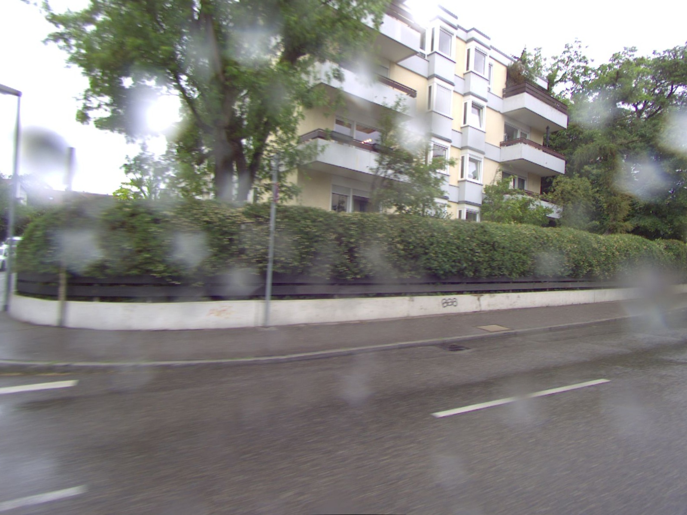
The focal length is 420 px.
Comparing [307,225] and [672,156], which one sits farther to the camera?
[672,156]

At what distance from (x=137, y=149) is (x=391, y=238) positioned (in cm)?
807

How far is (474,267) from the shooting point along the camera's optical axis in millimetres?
11264

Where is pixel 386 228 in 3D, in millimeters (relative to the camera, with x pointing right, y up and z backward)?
(981, 624, -9501)

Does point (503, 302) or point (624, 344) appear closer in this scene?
point (624, 344)

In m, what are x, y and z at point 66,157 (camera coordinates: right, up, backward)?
(-4.93, 1.72, -7.79)

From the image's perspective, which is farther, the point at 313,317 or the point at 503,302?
the point at 503,302

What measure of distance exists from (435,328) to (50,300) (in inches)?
289

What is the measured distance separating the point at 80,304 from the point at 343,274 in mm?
4908

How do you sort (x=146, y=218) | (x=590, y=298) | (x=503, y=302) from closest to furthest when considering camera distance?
(x=146, y=218), (x=503, y=302), (x=590, y=298)

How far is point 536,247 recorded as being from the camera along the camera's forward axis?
1285cm

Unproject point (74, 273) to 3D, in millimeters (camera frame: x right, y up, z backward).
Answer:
(-4843, -281, -7833)

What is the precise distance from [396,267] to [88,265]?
242 inches

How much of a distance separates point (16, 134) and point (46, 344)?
18.0 feet

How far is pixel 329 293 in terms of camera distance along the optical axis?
30.2ft

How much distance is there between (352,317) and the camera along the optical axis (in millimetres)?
9272

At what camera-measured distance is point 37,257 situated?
26.6 feet

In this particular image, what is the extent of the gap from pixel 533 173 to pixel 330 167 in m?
16.2

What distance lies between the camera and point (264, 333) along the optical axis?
8.19m

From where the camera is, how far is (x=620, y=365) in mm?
15791

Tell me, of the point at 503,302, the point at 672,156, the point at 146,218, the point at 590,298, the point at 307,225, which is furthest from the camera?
the point at 672,156

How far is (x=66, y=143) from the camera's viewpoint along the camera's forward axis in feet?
25.2

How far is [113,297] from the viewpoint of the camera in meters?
7.89
